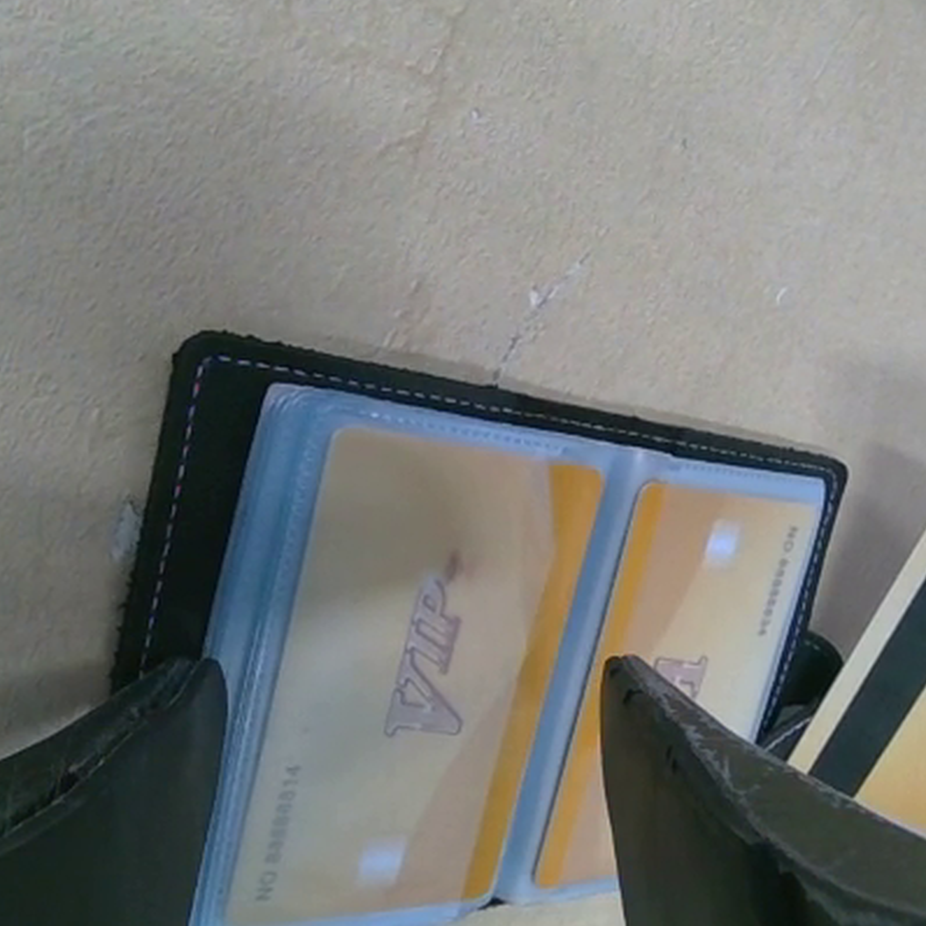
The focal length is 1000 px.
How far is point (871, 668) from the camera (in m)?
0.22
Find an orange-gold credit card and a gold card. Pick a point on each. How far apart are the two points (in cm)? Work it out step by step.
Orange-gold credit card: at (717, 543), depth ≈ 20.2 cm
Gold card: at (450, 526), depth ≈ 16.7 cm
Gap in the image plane ≈ 5.4 cm
Depth gap = 20.2 - 16.7 = 3.5 cm
Total distance = sqrt(gap in the image plane^2 + depth gap^2) = sqrt(5.4^2 + 3.5^2) = 6.4 cm
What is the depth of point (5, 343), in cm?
13.1
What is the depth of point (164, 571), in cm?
14.6
